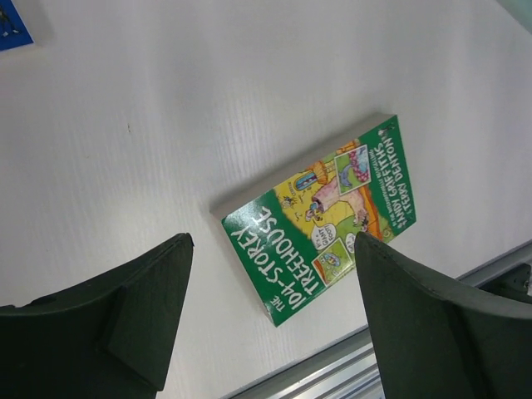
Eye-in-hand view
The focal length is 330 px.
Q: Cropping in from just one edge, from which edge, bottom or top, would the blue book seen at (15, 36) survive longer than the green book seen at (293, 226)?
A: bottom
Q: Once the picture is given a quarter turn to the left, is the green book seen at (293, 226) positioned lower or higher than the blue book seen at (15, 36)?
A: higher
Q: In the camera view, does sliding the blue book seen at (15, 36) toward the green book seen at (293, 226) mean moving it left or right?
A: right
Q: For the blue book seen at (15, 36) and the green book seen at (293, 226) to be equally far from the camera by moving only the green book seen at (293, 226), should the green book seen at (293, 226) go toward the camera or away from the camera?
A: toward the camera
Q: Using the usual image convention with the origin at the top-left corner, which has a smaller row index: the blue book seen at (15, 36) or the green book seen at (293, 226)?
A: the blue book
